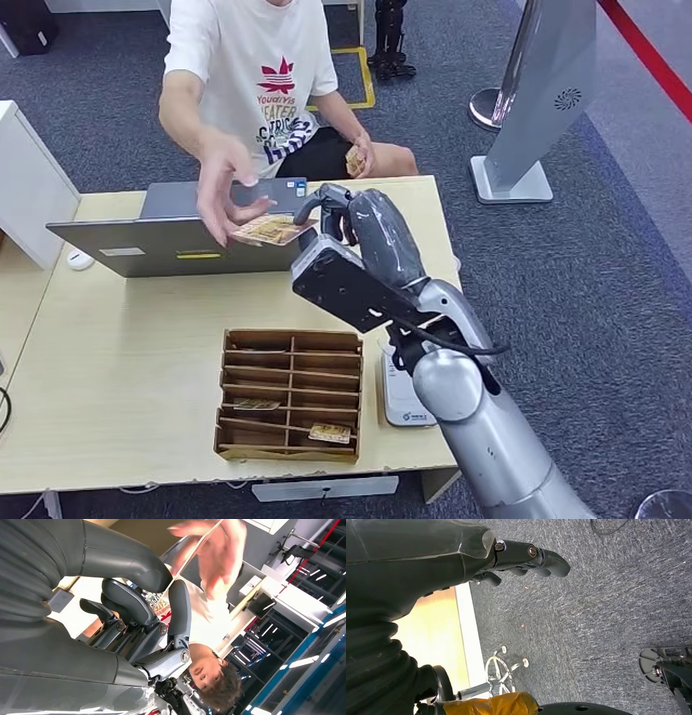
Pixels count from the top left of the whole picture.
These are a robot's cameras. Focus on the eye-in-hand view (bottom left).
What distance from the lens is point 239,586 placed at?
103.96 inches

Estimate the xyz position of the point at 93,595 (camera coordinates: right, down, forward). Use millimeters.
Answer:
(-242, -74, 537)

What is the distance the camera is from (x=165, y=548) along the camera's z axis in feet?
0.947

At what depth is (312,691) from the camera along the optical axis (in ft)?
10.469

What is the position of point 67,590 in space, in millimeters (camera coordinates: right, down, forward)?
(-281, -77, 469)

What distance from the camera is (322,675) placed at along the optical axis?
10.558ft

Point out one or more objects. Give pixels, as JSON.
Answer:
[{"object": "card", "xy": [192, 554]}]

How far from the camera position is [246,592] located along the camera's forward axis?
2.507 meters

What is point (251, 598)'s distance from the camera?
2692mm

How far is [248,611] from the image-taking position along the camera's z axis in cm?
277.0

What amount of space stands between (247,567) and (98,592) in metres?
2.705

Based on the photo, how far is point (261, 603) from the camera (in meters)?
2.687
